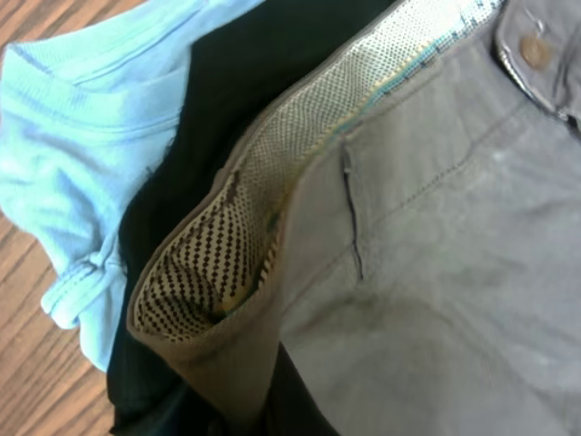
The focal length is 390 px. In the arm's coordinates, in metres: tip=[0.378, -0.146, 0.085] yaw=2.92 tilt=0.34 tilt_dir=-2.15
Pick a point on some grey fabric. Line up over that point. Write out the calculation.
Grey fabric: pixel (458, 246)
Where the gripper would land: (220, 269)
Error right in the image ≈ 0.115 m
Error up in the image ≈ 0.011 m
Image right, in the arm's axes = (cos(yaw), sin(yaw)) = (cos(2.92), sin(2.92)) = (-0.976, 0.220)
Image up, in the arm's axes = (-sin(yaw), cos(yaw)) = (-0.220, -0.976)
Move = error right × image right + error up × image up = 0.115 × (-0.976, 0.220) + 0.011 × (-0.220, -0.976) = (-0.115, 0.015) m
New position = tip + move = (0.378, -0.146) + (-0.115, 0.015) = (0.263, -0.131) m
Length of the move = √((-0.115)² + 0.015²) = 0.116 m
Lined up before moving (within 0.02 m)? 0.116 ≥ 0.02, so no
